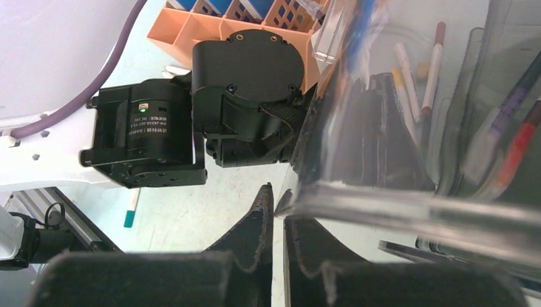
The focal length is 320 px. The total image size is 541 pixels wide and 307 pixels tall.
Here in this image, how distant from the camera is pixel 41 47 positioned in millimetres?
758

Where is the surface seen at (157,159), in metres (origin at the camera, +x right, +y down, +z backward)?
(-0.077, 0.004, -0.219)

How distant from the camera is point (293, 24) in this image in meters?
0.48

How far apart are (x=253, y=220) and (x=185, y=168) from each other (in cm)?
14.6

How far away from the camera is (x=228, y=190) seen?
19.38 inches

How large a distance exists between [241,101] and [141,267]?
16.5 cm

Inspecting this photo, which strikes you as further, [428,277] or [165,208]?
[165,208]

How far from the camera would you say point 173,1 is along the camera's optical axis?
0.54 meters

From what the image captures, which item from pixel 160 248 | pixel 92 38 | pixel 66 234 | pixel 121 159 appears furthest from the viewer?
pixel 92 38

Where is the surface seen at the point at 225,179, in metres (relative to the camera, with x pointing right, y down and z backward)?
(-0.071, 0.040, -0.502)

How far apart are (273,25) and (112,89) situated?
27.5 cm

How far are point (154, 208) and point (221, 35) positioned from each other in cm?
31.2

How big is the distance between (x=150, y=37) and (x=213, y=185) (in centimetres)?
28.6

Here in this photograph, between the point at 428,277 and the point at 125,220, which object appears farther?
the point at 125,220

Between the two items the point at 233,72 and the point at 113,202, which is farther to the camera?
the point at 113,202

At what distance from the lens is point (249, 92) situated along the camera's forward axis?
19.0cm

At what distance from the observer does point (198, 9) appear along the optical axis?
0.53 meters

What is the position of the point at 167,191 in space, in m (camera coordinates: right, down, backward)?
(-0.177, 0.066, -0.556)

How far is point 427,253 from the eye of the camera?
0.34 meters

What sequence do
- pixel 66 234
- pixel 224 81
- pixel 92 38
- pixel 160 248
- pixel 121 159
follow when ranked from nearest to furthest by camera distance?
1. pixel 224 81
2. pixel 121 159
3. pixel 160 248
4. pixel 66 234
5. pixel 92 38

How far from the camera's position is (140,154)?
21.8 centimetres

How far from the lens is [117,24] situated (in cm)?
86.7

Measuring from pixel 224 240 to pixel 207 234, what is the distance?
421 mm
